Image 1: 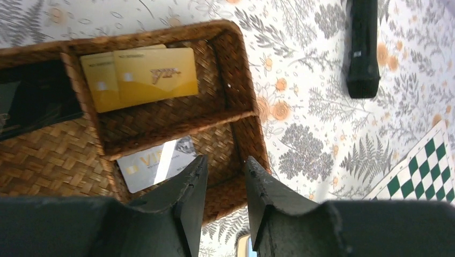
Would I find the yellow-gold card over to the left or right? left
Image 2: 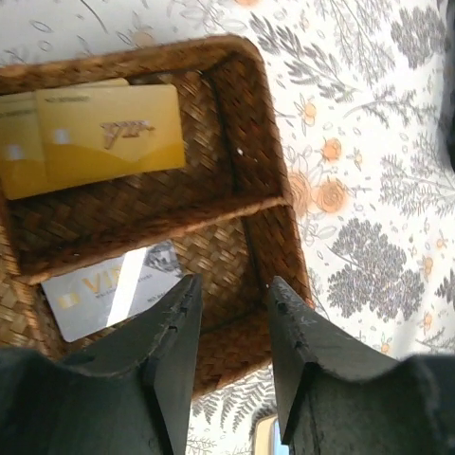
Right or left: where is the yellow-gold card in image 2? left
